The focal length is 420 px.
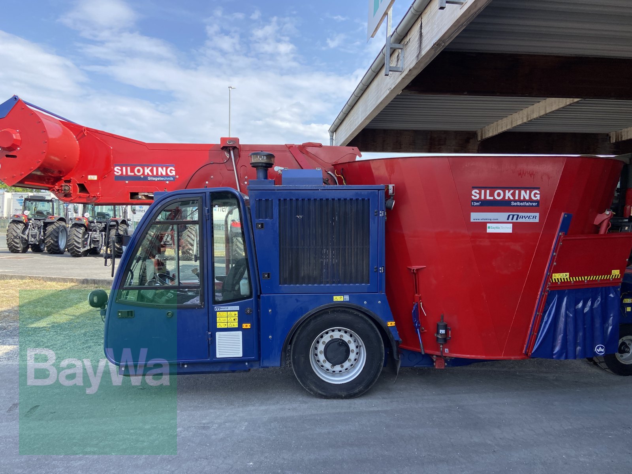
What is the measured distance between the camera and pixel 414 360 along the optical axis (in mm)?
4695

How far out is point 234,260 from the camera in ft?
14.5

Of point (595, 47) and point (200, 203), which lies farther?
point (595, 47)

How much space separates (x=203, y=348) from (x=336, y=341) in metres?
1.37

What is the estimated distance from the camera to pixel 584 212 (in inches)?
174

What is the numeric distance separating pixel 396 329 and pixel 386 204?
4.40 feet

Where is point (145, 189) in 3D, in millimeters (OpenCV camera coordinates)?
(-2070, -578, 5129)

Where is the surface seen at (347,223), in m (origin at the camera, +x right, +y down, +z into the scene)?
(0.33, -0.14, 4.41)

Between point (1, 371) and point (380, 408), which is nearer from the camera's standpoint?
point (380, 408)

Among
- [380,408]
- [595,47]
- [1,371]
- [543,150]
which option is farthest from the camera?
[543,150]

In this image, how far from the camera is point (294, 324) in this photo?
14.2ft

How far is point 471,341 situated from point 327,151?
2793 mm

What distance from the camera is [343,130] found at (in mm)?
11781

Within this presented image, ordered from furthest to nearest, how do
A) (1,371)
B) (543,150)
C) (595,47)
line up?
(543,150) → (595,47) → (1,371)

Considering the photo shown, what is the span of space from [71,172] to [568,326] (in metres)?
5.81

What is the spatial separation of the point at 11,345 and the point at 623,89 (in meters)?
10.7

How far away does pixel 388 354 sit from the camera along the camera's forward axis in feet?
15.5

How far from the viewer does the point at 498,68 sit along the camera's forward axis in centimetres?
720

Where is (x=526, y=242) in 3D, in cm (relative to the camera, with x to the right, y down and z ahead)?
(219, 6, 438)

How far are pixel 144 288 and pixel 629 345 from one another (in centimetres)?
567

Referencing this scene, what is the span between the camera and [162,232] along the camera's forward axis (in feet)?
14.3

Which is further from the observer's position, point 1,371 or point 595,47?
point 595,47

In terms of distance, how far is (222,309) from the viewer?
4316 mm
